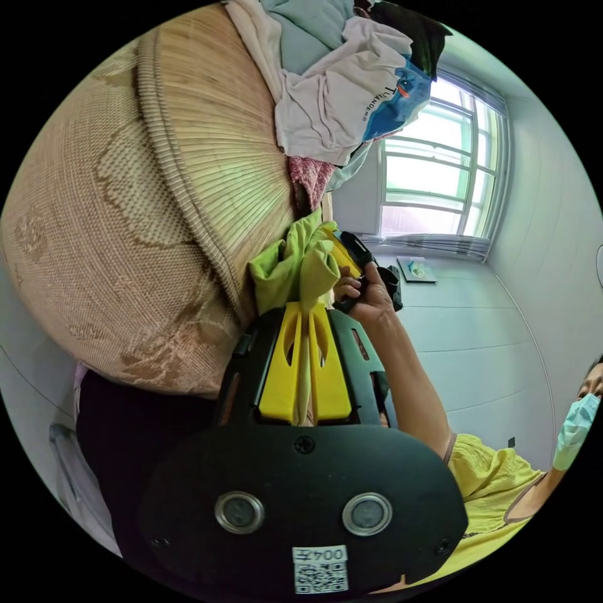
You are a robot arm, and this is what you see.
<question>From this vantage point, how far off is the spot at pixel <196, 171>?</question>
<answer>Its depth is about 0.077m.</answer>
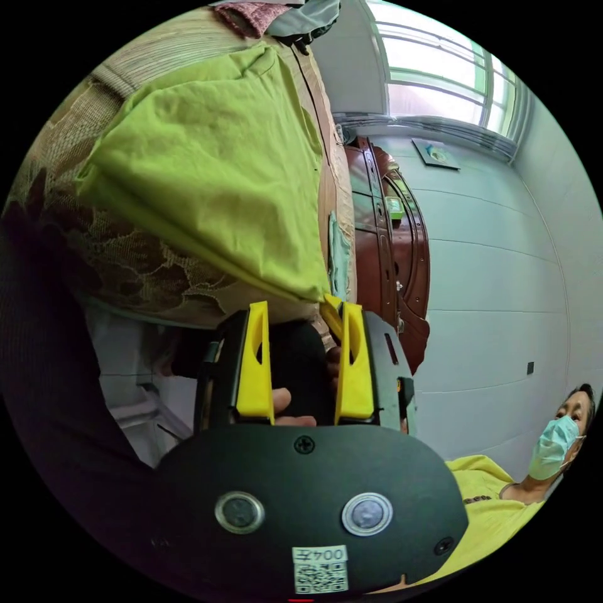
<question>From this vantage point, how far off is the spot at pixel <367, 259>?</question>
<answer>Its depth is about 1.192m.</answer>
